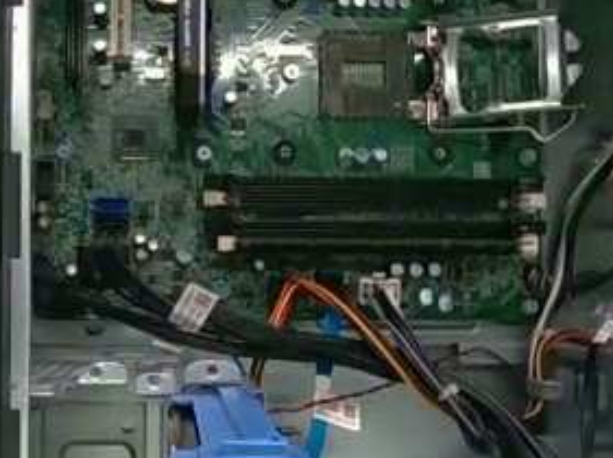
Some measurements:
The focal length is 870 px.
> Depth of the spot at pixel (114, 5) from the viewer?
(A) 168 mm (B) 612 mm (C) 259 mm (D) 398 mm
(D)
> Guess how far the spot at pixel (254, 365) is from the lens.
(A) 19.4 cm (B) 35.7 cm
(B)
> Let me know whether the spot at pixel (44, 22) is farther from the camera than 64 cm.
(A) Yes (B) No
(B)
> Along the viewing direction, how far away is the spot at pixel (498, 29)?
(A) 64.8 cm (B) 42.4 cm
(B)
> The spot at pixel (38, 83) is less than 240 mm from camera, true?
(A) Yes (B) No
(B)
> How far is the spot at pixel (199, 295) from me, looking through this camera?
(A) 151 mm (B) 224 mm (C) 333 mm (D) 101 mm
(C)
